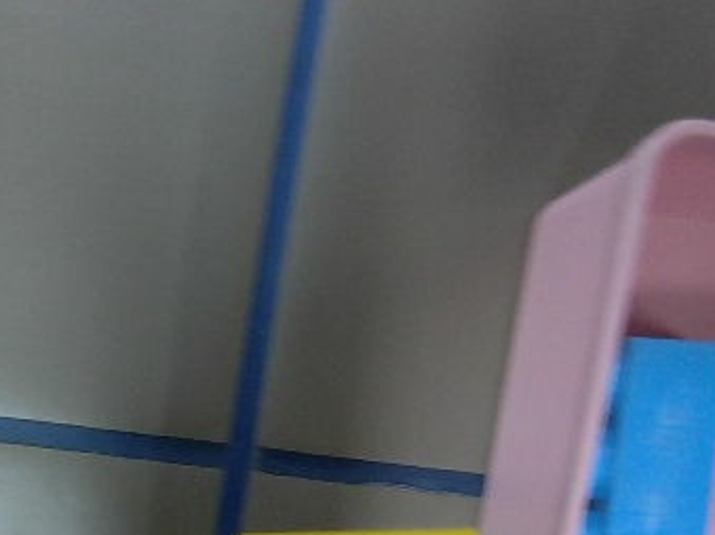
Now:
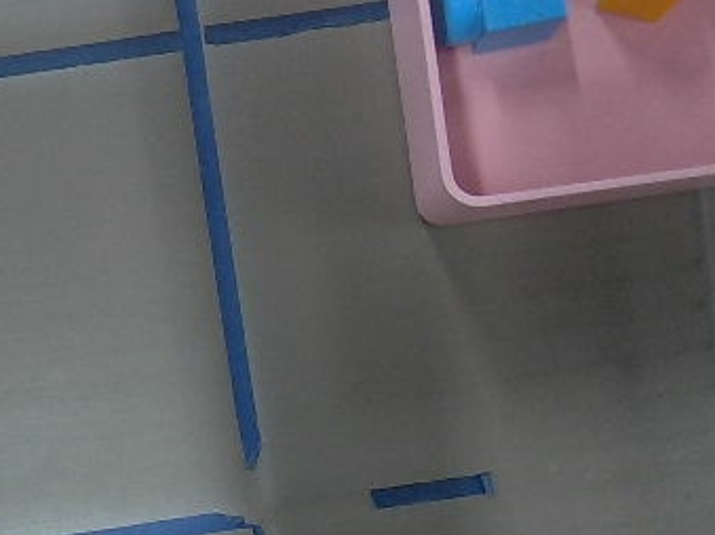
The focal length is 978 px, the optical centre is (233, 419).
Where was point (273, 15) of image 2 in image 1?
[348, 457]
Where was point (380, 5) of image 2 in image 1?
[476, 478]
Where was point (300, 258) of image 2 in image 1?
out of view
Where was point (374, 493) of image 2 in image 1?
out of view
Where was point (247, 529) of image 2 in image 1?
out of view
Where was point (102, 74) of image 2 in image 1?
[120, 473]
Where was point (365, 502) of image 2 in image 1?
out of view
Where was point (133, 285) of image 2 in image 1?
out of view
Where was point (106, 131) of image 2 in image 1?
out of view
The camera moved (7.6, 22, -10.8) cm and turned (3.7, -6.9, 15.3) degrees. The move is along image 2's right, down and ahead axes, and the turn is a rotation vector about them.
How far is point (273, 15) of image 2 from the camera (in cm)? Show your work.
Match in image 1: (348, 457)
Lens distortion: small
Corrected for the turn = (348, 457) rotated by (-3.7, 6.9, -15.3) degrees = (484, 473)
Parallax in y = 473 - 15 = 458 px
Pixels from centre = 473 - 419 = 54 px
Depth = (focal length × move down - pixels from centre × move ahead) / parallax = (978 × 22 - 54 × (-10.8)) / 458 = (21516 - (-583.2)) / 458 = 22099.2 / 458 = 48.3 cm
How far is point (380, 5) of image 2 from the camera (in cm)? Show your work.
Match in image 1: (476, 478)
Lens distortion: small
Corrected for the turn = (476, 478) rotated by (-3.7, 6.9, -15.3) degrees = (621, 459)
Parallax in y = 459 - 5 = 454 px
Pixels from centre = 459 - 419 = 40 px
Depth = (focal length × move down - pixels from centre × move ahead) / parallax = (978 × 22 - 40 × (-10.8)) / 454 = (21516 - (-432)) / 454 = 21948 / 454 = 48.3 cm
